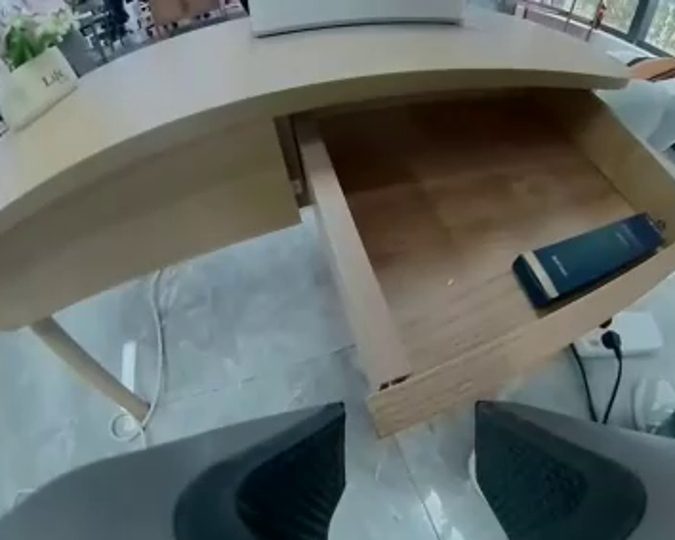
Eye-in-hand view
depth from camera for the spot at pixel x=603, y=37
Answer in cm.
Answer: 101.9 centimeters.
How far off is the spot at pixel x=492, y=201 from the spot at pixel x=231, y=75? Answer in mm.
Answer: 243 millimeters.
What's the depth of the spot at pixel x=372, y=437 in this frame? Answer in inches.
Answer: 17.5 inches.
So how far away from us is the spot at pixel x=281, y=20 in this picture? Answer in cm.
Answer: 26.3 centimeters.
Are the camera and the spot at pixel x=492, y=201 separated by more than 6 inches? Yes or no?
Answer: Yes.
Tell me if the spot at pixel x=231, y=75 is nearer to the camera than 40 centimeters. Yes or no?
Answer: Yes.
